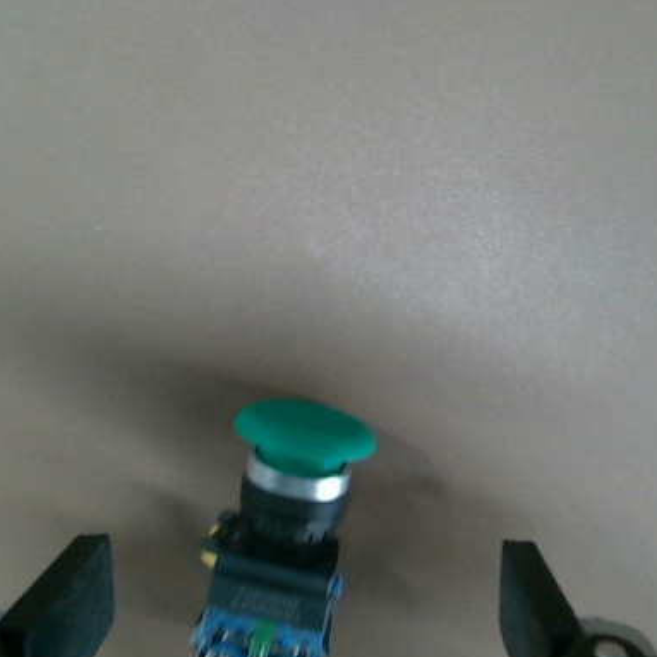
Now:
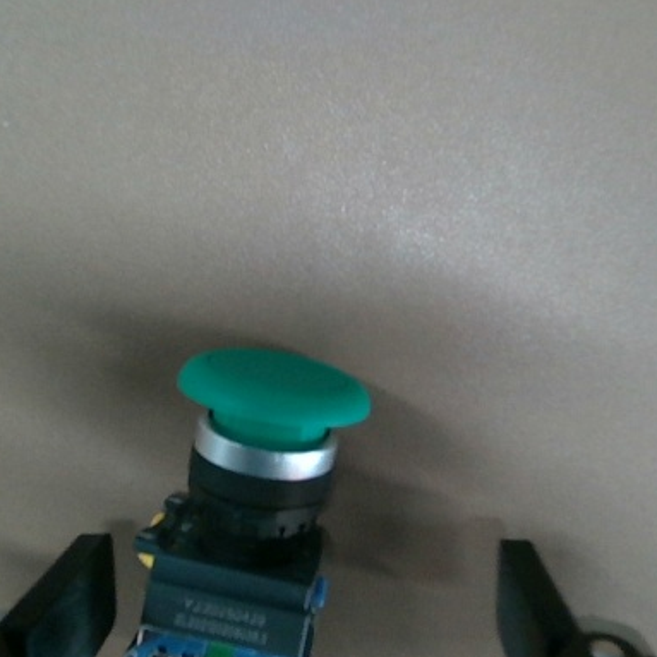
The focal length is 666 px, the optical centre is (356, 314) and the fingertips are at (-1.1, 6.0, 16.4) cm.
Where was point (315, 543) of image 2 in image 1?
[335, 546]
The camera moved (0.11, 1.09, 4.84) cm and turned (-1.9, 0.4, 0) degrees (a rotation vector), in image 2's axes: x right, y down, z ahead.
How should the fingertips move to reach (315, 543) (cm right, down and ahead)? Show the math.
Same point in image 1: (335, 546)
Lens distortion: small, but the point shifts too little to triangulate reliably
Depth ≈ 14.2 cm
Right of the camera = (x − centre x) × depth ÷ focal length = (315 − 356) × 14.2 ÷ 666 = -0.9 cm
Down from the camera = (y − centre y) × depth ÷ focal length = (543 − 314) × 14.2 ÷ 666 = 4.9 cm
Offset = (right, down, depth) − fingertips = (-0.9, 4.9, 14.2) − (-1.1, 6.0, 16.4) = (0.2, -1.1, -2.2) cm
Is that point where the fingertips would close? maybe
